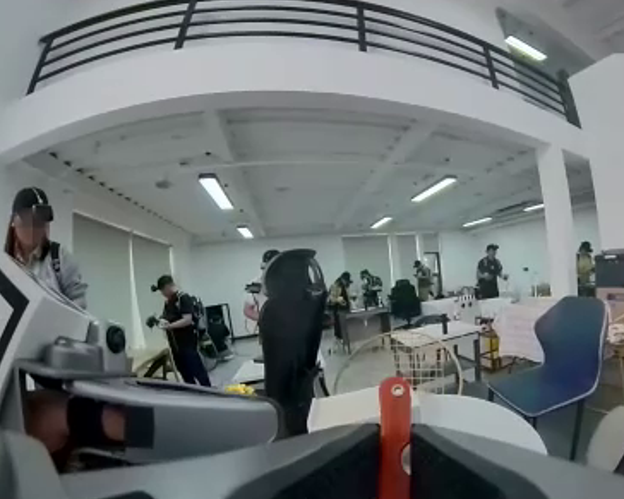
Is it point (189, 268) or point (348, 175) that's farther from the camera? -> point (189, 268)
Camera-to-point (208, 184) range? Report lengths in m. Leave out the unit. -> 3.08
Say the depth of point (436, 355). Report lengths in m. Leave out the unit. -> 1.84
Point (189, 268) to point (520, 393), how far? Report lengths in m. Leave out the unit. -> 6.50
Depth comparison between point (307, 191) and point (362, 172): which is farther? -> point (307, 191)
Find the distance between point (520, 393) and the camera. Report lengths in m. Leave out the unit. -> 0.75
